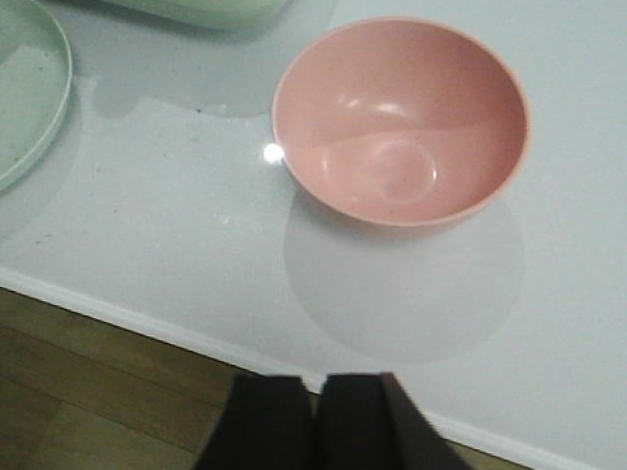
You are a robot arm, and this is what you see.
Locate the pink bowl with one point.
(400,120)

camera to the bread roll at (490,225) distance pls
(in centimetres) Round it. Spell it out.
not in the image

